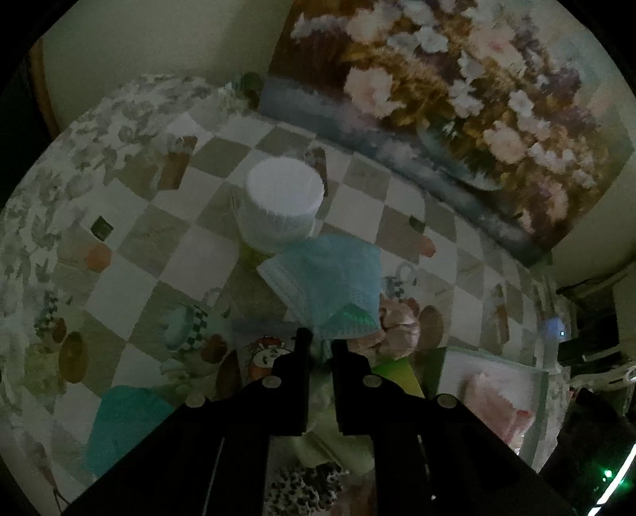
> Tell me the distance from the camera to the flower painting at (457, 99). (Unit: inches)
8.6 inches
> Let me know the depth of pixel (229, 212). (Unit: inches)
9.3 inches
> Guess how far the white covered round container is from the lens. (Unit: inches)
5.3 inches
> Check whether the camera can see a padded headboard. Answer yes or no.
no
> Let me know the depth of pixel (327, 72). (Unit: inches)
9.6 inches
